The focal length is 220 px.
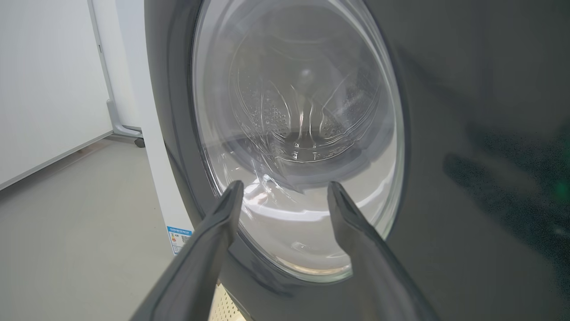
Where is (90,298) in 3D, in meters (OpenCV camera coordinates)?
(-0.435, 0.323, 0.471)

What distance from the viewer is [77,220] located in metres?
0.658

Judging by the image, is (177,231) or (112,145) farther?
(112,145)

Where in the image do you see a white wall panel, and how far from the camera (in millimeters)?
(48, 89), 763 millimeters

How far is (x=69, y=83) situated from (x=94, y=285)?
0.780m

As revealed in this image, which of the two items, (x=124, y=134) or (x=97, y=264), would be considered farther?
(x=124, y=134)

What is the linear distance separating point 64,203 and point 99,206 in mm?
124

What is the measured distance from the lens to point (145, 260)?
0.568 m

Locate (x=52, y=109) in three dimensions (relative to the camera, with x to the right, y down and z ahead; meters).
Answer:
(-0.870, -0.171, 0.790)

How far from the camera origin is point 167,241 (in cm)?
62.3

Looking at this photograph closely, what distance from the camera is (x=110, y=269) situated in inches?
21.18

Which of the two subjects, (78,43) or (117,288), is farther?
(78,43)

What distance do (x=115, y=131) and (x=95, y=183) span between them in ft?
1.198

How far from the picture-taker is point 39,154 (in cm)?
77.3

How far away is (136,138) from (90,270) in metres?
0.711

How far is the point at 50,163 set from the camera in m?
0.819

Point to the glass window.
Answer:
(303, 125)

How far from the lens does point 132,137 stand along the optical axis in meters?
1.096

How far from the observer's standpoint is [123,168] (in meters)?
0.914
